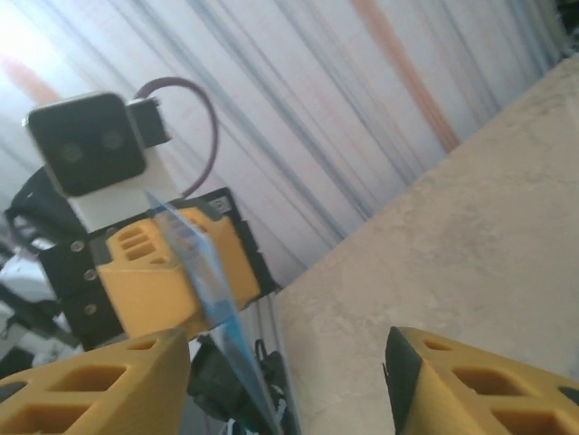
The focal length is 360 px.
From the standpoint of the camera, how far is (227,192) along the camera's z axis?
0.212 m

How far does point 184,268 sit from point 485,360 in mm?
85

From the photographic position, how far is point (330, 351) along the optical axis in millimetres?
516

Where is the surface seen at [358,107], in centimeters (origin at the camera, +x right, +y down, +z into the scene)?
(13.8, -20.8, 68.7)

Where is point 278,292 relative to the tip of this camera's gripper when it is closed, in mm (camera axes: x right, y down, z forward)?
(-20, 128, 660)

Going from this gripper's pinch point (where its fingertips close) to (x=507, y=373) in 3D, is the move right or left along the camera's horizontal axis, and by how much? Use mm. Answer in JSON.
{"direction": "right", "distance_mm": 42}

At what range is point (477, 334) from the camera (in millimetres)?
387

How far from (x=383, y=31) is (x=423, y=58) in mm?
97

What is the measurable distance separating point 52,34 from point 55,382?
0.681 m

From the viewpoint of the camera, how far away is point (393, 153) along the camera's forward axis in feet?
2.394

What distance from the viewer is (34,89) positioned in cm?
58.7

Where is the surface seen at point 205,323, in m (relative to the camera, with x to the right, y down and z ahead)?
(-0.027, 0.036, 0.119)

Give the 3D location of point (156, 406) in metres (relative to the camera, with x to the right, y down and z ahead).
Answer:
(-0.027, 0.040, 0.073)

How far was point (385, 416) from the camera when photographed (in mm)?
390

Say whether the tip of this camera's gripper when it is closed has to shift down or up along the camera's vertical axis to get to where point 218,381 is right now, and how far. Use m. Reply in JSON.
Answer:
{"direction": "down", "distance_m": 0.160}

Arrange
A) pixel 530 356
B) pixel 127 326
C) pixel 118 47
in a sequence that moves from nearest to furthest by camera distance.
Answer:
1. pixel 127 326
2. pixel 530 356
3. pixel 118 47

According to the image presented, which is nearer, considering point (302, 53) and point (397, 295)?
point (397, 295)

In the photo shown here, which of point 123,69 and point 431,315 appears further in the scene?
point 123,69

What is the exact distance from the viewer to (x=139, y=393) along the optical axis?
0.216 ft

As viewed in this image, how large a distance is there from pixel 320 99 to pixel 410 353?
0.641m

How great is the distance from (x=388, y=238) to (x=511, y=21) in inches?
18.63

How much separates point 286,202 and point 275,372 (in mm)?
327

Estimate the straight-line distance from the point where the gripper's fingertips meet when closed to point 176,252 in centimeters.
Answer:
5.2

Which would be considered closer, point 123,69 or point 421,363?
point 421,363

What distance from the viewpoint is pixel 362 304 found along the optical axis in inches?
21.32

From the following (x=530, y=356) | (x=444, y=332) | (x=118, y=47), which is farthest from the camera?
(x=118, y=47)

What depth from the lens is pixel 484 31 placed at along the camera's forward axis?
66.4cm
